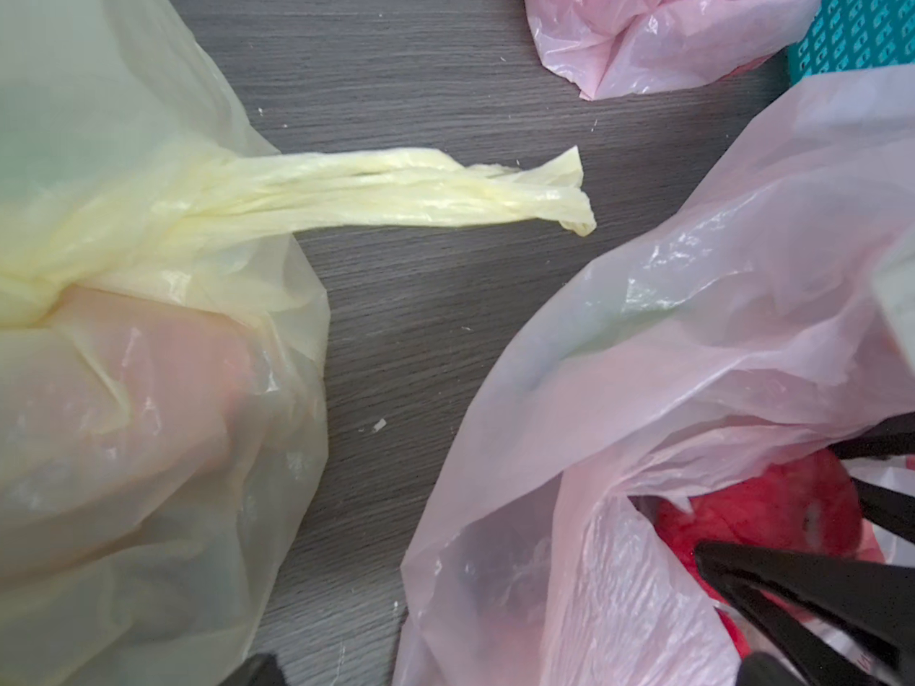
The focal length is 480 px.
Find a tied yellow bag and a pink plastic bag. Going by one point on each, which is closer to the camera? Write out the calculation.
Tied yellow bag: pixel (63, 314), depth ≈ 11.3 cm
Pink plastic bag: pixel (625, 43), depth ≈ 26.4 cm
Depths: 11.3 < 26.4
Answer: tied yellow bag
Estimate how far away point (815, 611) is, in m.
0.134
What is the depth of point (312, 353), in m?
0.194
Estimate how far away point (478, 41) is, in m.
0.275
